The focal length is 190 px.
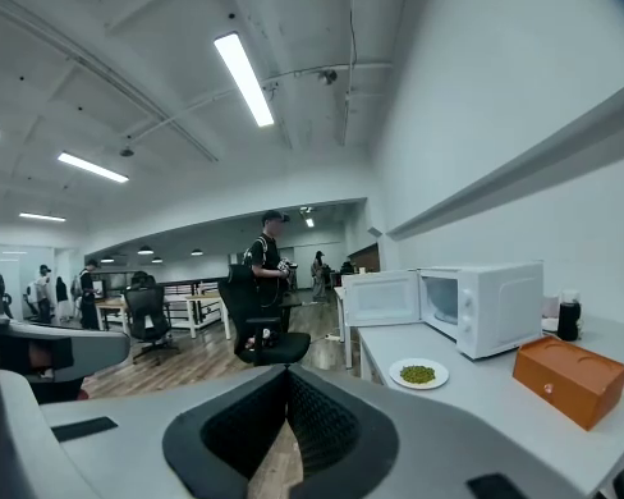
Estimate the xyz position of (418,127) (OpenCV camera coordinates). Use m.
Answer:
(1.027, -1.166, 1.612)

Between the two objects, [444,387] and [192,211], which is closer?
[444,387]

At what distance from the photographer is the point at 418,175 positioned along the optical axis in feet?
6.020

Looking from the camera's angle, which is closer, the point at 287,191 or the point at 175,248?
the point at 287,191

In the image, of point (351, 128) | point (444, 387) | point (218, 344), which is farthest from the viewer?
point (351, 128)

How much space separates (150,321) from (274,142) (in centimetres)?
350.6

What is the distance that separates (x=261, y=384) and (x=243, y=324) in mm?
1483

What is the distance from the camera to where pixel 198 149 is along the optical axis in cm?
292.0

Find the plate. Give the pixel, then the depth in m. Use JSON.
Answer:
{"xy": [420, 372], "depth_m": 0.423}

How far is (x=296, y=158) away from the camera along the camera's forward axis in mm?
3342

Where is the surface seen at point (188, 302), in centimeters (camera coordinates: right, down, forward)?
(-207.7, 87.7, 280.7)

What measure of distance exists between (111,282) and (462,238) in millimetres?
7364

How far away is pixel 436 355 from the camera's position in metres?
0.517

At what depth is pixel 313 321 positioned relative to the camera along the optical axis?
351.8 cm

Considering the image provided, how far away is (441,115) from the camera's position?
123.6cm

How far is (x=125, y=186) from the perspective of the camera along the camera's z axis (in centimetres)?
345.1

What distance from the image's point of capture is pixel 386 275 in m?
0.880

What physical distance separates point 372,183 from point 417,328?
2.943 metres
